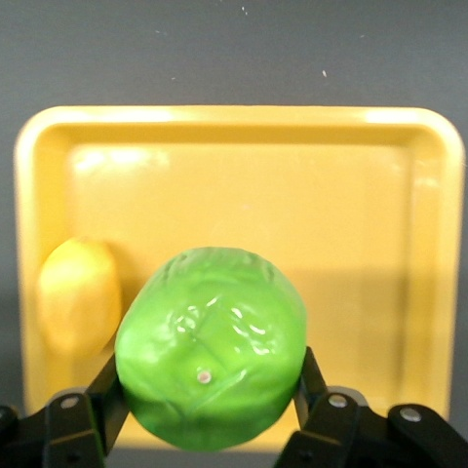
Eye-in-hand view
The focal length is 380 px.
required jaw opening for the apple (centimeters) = 6.7
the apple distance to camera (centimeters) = 12.6
